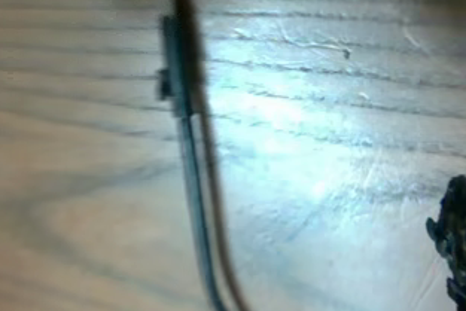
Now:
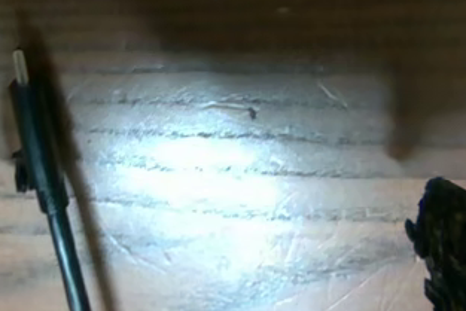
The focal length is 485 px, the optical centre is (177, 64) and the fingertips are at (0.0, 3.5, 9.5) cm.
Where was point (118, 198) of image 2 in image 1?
[231, 116]
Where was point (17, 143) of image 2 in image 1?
[161, 63]
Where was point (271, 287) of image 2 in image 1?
[351, 203]
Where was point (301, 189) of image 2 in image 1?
[383, 121]
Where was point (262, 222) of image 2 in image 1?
[348, 146]
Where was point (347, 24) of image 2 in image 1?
out of view
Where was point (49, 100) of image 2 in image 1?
[186, 33]
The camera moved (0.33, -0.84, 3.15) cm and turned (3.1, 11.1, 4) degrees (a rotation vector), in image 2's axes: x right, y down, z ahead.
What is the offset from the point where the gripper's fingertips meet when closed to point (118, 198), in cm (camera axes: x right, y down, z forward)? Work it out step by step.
Same point in image 1: (231, 116)
Lens distortion: small
Corrected for the turn = (231, 116) rotated by (-3.1, -11.1, -4) degrees = (141, 142)
Disparity in y = 142 - 198 = -56 px
Pixels from centre = 142 - 64 = 78 px
Depth = (focal length * move down - pixels from centre * move ahead) / disparity = (485 * (-0.84) - 78 * 3.15) / (-56) = (-407.4 - 245.7) / (-56) = -653.1 / (-56) = 11.7 cm
Right of the camera = (x - centre x) * depth / focal length = (118 - 177) * 11.7 / 485 = -1.4 cm
Down from the camera = (y - centre y) * depth / focal length = (198 - 64) * 11.7 / 485 = 3.2 cm
Offset = (right, down, depth) - fingertips = (-1.4, 3.2, 11.7) - (0.0, 3.5, 9.5) = (-1.4, -0.3, 2.2) cm
Between the fingers? no
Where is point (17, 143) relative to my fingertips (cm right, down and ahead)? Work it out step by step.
Same point in image 1: (161, 63)
Lens distortion: small
Corrected for the turn = (161, 63) rotated by (-3.1, -11.1, -4) degrees = (66, 94)
Disparity in x = 66 - 17 = 49 px
Pixels from centre = 66 - 177 = -111 px
Depth = (focal length * move right - pixels from centre * move ahead) / disparity = (485 * 0.33 - (-111) * 3.15) / 49 = (160.05 - (-349.65)) / 49 = 509.7 / 49 = 10.4 cm
Right of the camera = (x - centre x) * depth / focal length = (17 - 177) * 10.4 / 485 = -3.4 cm
Down from the camera = (y - centre y) * depth / focal length = (143 - 64) * 10.4 / 485 = 1.7 cm
Offset = (right, down, depth) - fingertips = (-3.4, 1.7, 10.4) - (0.0, 3.5, 9.5) = (-3.4, -1.8, 0.9) cm
Between the fingers? no
